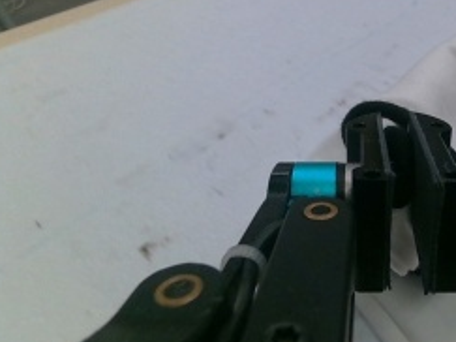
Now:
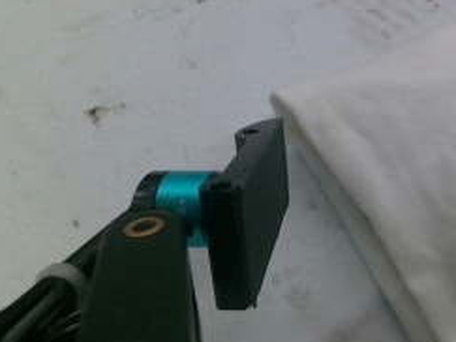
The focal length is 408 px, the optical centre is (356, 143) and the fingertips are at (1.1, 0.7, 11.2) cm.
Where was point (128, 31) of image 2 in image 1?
[166, 174]
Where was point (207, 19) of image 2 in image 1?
[228, 151]
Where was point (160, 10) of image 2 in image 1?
[190, 151]
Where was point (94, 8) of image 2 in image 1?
[138, 159]
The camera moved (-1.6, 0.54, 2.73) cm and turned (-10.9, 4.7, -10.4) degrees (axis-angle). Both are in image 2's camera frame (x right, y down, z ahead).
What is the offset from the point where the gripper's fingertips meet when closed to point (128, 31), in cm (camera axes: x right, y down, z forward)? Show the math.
Same point in image 1: (166, 174)
Lens distortion: small
Without the rotation = (166, 174) rotated by (10.9, -4.7, 10.4) degrees = (126, 56)
Disparity in y = 56 - 31 = 25 px
Pixels from centre = 56 - 143 = -87 px
Depth = (focal length * move down - pixels from centre * move ahead) / disparity = (408 * 0.54 - (-87) * 2.73) / 25 = (220.32 - (-237.51)) / 25 = 457.83 / 25 = 18.3 cm
Right of the camera = (x - centre x) * depth / focal length = (128 - 356) * 18.3 / 408 = -10.2 cm
Down from the camera = (y - centre y) * depth / focal length = (31 - 143) * 18.3 / 408 = -5.0 cm
From the fingertips = (right, down, depth) - fingertips = (-10.2, -5.0, 18.3) - (1.1, 0.7, 11.2) = (-11.3, -5.7, 7.1) cm
Between the fingers? no
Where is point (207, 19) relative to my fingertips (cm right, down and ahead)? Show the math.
Same point in image 1: (228, 151)
Lens distortion: small
Without the rotation = (228, 151) rotated by (10.9, -4.7, 10.4) degrees = (195, 44)
Disparity in y = 44 - 19 = 25 px
Pixels from centre = 44 - 143 = -99 px
Depth = (focal length * move down - pixels from centre * move ahead) / disparity = (408 * 0.54 - (-99) * 2.73) / 25 = (220.32 - (-270.27)) / 25 = 490.59 / 25 = 19.6 cm
Right of the camera = (x - centre x) * depth / focal length = (207 - 356) * 19.6 / 408 = -7.2 cm
Down from the camera = (y - centre y) * depth / focal length = (19 - 143) * 19.6 / 408 = -6.0 cm
From the fingertips = (right, down, depth) - fingertips = (-7.2, -6.0, 19.6) - (1.1, 0.7, 11.2) = (-8.3, -6.7, 8.4) cm
Between the fingers? no
